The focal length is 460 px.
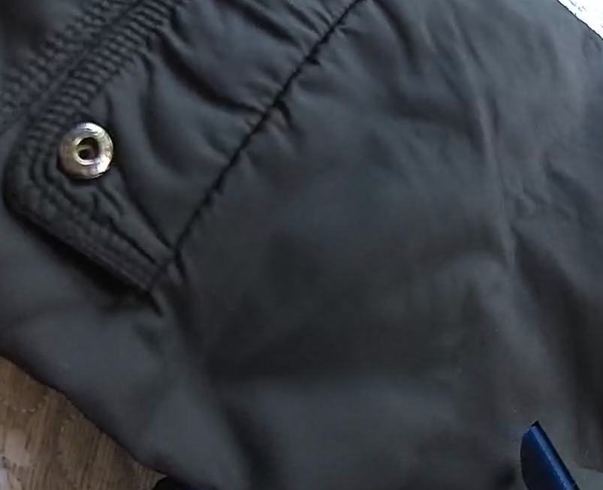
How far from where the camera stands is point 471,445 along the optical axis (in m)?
0.112

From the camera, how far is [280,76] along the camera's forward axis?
0.109m

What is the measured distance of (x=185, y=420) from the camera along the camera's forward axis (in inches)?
3.70

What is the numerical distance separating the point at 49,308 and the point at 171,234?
0.100ft

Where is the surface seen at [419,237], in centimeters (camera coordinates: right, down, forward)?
(3.0, -0.2, 11.5)

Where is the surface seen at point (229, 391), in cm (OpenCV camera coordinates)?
(-1.7, 3.3, 10.1)

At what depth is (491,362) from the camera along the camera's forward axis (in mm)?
119

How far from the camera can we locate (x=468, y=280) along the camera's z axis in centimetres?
12.0

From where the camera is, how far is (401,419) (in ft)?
0.357

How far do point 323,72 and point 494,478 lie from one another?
0.123 metres

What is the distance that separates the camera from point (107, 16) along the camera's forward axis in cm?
9.6

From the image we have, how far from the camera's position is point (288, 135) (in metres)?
0.108

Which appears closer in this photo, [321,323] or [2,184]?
[2,184]

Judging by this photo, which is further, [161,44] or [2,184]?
[161,44]

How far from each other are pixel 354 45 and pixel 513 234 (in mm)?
74

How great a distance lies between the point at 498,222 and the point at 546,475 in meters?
0.074
